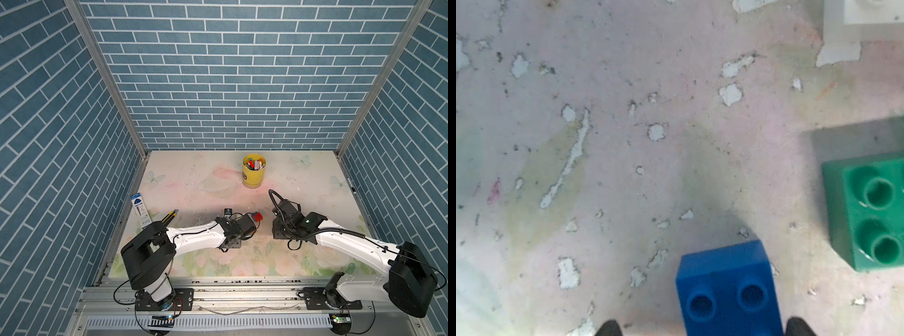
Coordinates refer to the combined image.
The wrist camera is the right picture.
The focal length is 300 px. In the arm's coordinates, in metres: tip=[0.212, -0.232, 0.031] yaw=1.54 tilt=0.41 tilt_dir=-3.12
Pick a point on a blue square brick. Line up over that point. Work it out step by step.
Blue square brick: at (727, 306)
Going straight down, the gripper lands at: (703, 323)
Error right in the image ~ 0.007 m
Error up in the image ~ 0.006 m
Image right, in the arm's axes = (cos(yaw), sin(yaw)) = (cos(1.54), sin(1.54)) = (0.031, 1.000)
Image up, in the arm's axes = (-sin(yaw), cos(yaw)) = (-1.000, 0.031)
Move = error right * image right + error up * image up = 0.007 * (0.031, 1.000) + 0.006 * (-1.000, 0.031) = (-0.006, 0.007) m
New position = tip + move = (0.212, -0.232) + (-0.006, 0.007) = (0.206, -0.225) m
Distance to move = sqrt((-0.006)**2 + 0.007**2) = 0.009 m
Lined up already (within 0.02 m)? 0.009 < 0.02, so yes
